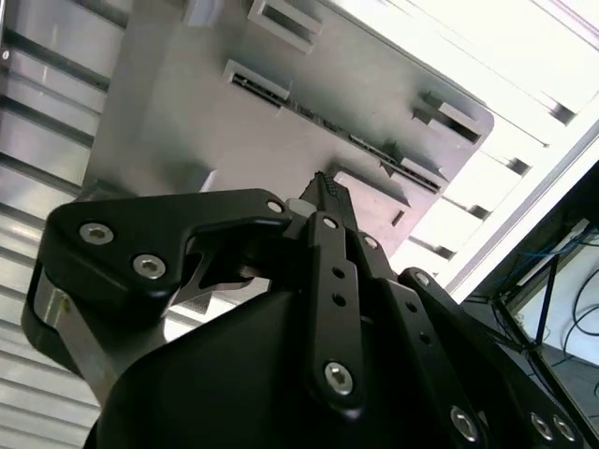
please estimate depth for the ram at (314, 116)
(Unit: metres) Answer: 0.209 m
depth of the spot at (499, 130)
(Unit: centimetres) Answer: 23.6 cm
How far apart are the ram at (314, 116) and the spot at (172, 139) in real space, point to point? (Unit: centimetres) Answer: 9.1 cm
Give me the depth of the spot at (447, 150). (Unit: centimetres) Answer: 23.6 cm
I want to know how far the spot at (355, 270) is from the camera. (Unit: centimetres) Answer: 10.2 cm
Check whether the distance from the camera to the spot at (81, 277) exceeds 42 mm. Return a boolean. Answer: True
